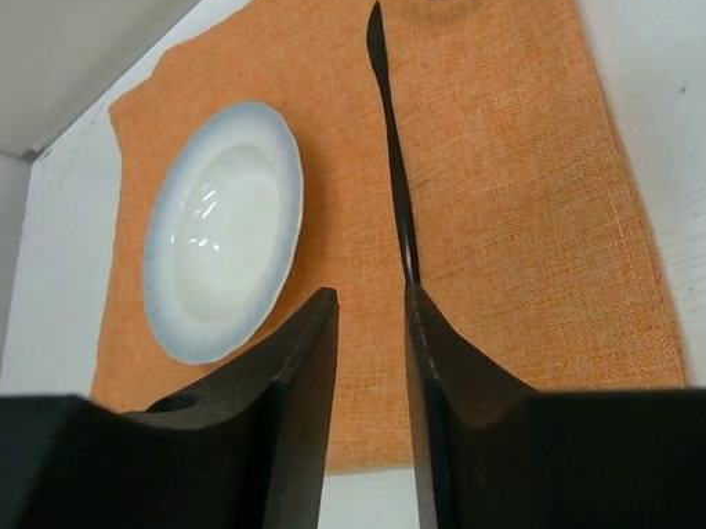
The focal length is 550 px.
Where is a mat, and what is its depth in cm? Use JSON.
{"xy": [525, 169], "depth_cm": 25.9}
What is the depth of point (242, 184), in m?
0.39
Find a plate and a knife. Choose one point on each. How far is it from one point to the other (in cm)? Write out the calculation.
Plate: pixel (221, 231), depth ~ 39.9 cm
Knife: pixel (390, 127), depth ~ 32.3 cm
Difference in the image plane ~ 13.7 cm
Depth difference = 39.9 - 32.3 = 7.6 cm
Distance = sqrt(difference in the image plane**2 + depth difference**2) = sqrt(13.7**2 + 7.6**2) = 15.7 cm
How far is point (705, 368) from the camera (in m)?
0.21
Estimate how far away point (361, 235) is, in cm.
32.5
